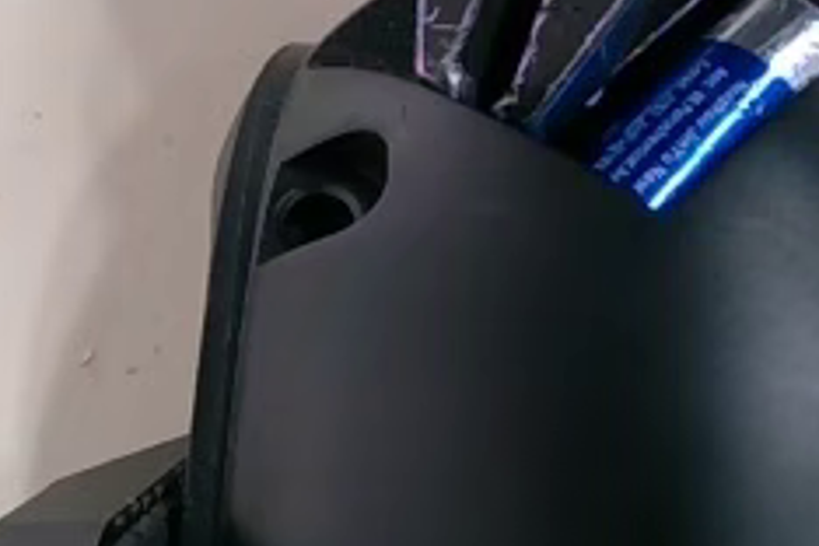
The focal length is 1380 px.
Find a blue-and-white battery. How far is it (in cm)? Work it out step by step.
Pixel: (775, 47)
Opposite edges: (614, 180), (818, 10)
Size in the image = sqrt((818 - 614)^2 + (180 - 10)^2) = 266 px
True size: about 1.8 cm
Depth = focal length * true size / size in the image = 1380 * 1.8 / 266 = 9.3 cm
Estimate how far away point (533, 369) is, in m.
0.085
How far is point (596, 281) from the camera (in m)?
0.087
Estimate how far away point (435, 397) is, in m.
0.084
